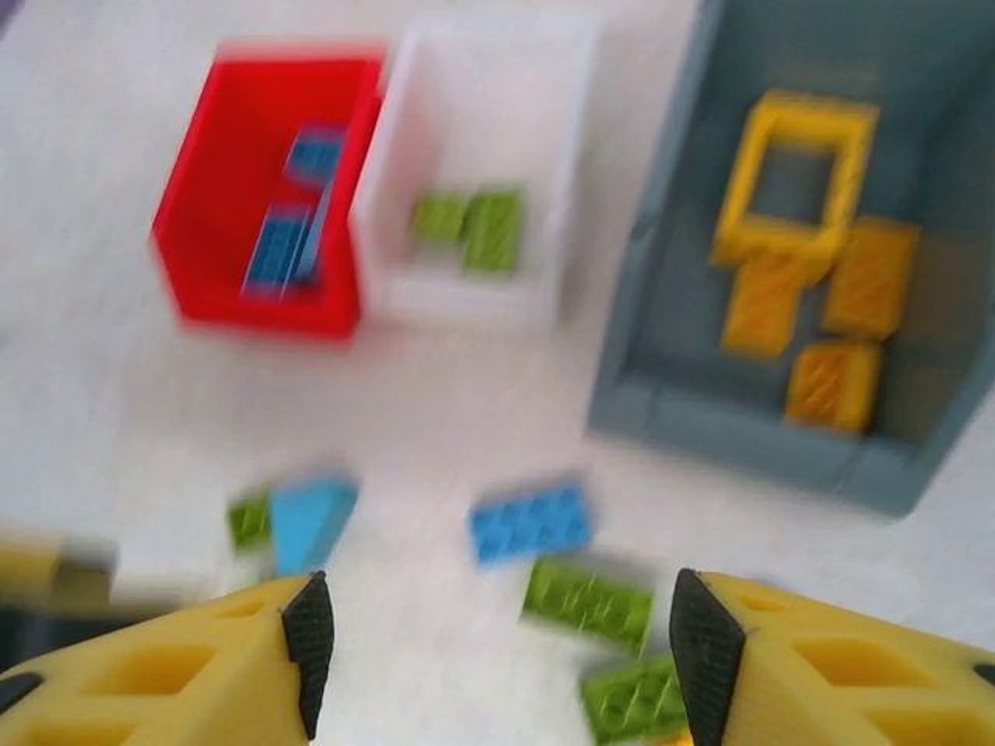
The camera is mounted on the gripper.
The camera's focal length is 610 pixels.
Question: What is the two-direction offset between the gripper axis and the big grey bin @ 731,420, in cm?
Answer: right 11.1 cm; down 7.3 cm

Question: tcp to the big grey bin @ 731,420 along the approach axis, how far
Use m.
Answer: 0.181 m

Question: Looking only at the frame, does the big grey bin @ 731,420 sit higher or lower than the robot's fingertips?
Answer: higher

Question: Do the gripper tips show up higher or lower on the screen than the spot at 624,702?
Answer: higher

